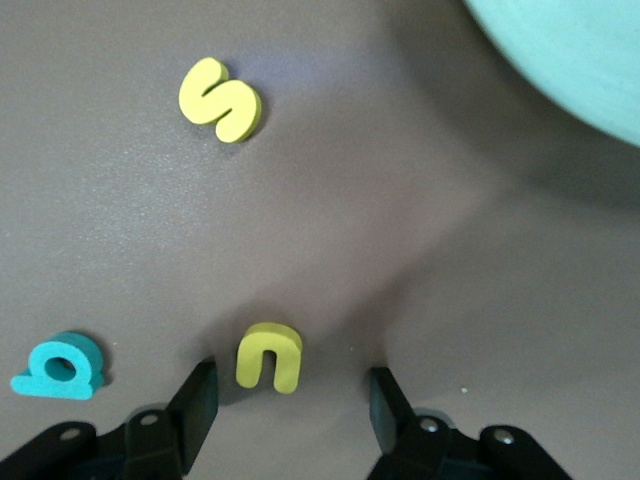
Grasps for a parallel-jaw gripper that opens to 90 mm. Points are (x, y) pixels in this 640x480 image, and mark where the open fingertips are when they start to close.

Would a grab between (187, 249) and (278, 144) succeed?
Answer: No

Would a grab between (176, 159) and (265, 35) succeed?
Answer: Yes

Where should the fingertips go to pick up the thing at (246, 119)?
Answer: [[188, 156], [262, 49]]

